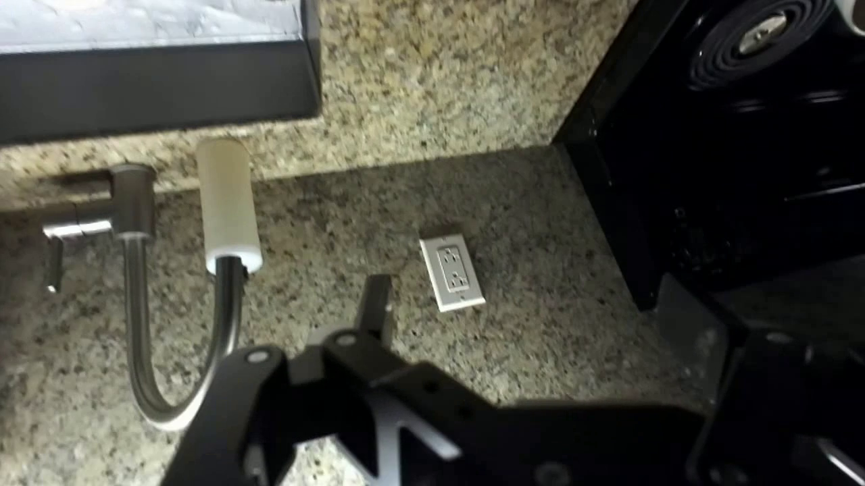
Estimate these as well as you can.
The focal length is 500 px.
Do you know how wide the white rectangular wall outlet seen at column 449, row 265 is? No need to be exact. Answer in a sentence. My estimate is 3 in.
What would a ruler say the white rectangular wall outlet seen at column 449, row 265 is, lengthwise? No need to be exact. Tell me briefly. Best guess, 4 in.
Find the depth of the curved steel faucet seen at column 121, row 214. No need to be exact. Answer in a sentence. The camera is 24 in from the curved steel faucet seen at column 121, row 214.
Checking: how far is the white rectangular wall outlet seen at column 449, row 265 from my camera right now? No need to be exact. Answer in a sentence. It's 29 in away.
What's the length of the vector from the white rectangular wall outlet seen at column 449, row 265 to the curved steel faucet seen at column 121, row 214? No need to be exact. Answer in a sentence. I get 17 in.
